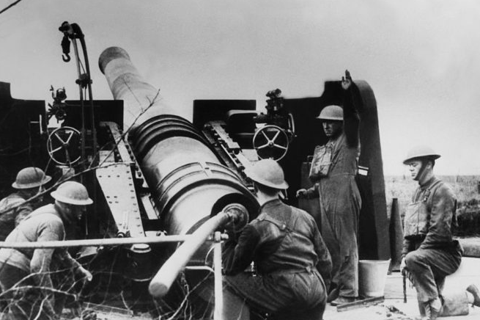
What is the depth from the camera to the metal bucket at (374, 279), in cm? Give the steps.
Edge pixels: (374, 260), (374, 297)
Actual size across the view ≈ 34.2 cm
Size in pixels = 297 − 260 = 37 px
Focal length ≈ 690 px
Distance from the camera = focal length × actual size / size in pixels = 690 × 34.2 / 37 = 637.8 cm
